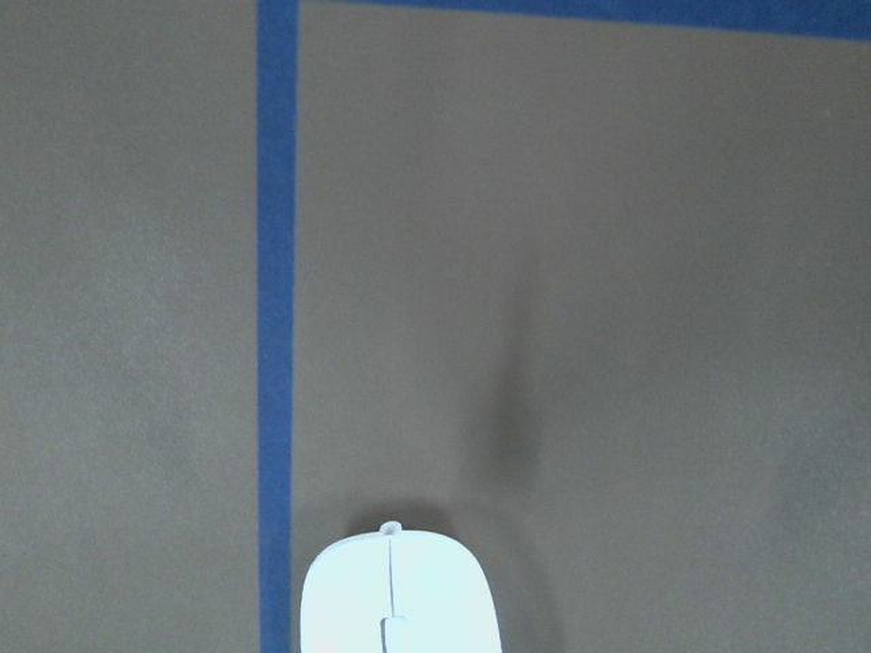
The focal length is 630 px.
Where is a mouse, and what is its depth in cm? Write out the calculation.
Location: (388, 591)
Edges: (304, 587), (489, 587)
Size in the image = 489 - 304 = 185 px
Real size ~ 5.0 cm
Depth = focal length * real size / size in the image = 630 * 5.0 / 185 = 17.0 cm
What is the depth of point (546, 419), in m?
0.18
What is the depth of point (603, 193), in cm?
15.6
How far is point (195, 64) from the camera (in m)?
0.15
